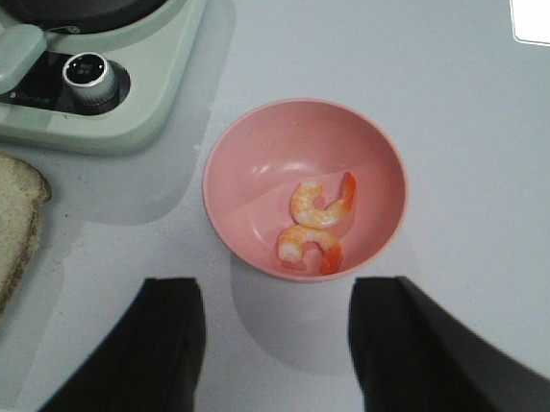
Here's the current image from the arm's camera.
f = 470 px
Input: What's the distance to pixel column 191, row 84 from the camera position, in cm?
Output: 41.7
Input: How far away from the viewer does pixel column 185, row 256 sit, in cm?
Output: 34.9
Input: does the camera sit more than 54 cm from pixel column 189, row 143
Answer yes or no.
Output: no
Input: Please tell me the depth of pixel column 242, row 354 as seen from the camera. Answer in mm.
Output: 319
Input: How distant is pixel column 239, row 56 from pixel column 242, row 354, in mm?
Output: 263
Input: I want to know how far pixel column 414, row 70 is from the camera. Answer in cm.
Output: 42.3
